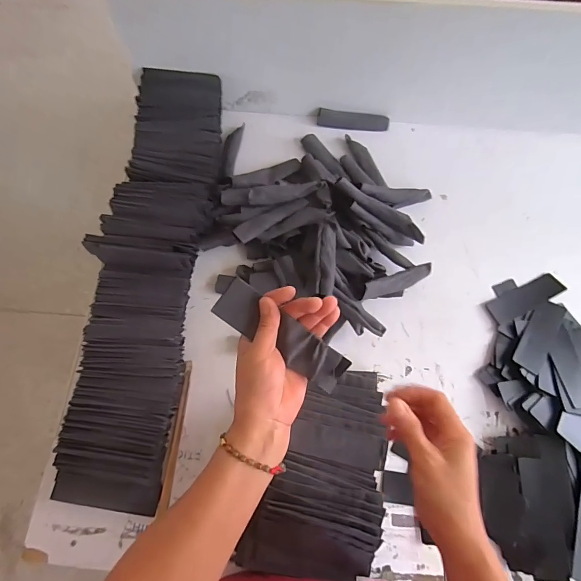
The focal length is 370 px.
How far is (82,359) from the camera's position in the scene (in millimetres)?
606

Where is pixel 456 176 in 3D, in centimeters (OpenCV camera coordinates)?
(34.1, -23.5, 76.0)

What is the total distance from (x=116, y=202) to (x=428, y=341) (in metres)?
0.606

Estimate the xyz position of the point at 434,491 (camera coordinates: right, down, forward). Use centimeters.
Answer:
(12.8, 17.8, 32.8)

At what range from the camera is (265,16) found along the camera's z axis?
867 millimetres

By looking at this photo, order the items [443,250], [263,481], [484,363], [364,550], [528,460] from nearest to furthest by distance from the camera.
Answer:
[263,481] → [364,550] → [528,460] → [484,363] → [443,250]

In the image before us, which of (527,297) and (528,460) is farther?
(527,297)

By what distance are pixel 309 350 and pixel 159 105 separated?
0.623 metres

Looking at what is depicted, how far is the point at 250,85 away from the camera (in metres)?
0.962

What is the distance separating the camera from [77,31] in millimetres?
1969

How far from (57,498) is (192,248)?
0.434m

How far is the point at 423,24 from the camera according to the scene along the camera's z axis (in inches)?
33.38

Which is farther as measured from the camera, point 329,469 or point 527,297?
point 527,297

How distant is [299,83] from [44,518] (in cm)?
106.0

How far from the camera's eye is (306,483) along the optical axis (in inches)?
19.79

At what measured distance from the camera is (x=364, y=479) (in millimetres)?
513

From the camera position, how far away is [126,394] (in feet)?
1.929

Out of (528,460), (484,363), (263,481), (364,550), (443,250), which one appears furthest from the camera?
(443,250)

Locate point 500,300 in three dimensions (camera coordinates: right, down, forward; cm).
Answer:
(39.2, 1.9, 69.0)

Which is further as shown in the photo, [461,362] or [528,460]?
[461,362]

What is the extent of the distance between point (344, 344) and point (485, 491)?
31.7 cm

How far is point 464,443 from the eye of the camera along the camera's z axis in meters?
0.340

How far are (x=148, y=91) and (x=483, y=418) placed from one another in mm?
860
